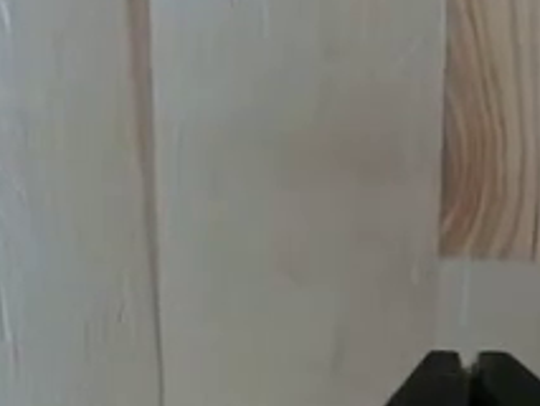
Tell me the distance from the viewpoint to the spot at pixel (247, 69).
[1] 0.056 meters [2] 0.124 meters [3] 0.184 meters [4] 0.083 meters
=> 2
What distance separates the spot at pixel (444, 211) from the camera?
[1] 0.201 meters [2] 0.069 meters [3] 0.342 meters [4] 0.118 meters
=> 4
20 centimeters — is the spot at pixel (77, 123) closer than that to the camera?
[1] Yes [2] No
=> 1
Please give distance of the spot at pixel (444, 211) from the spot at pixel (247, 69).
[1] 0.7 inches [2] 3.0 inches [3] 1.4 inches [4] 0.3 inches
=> 3
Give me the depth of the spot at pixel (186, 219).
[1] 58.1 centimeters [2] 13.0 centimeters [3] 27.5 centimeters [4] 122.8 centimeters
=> 2
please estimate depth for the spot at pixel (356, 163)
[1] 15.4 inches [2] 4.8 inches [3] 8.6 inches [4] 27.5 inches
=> 2
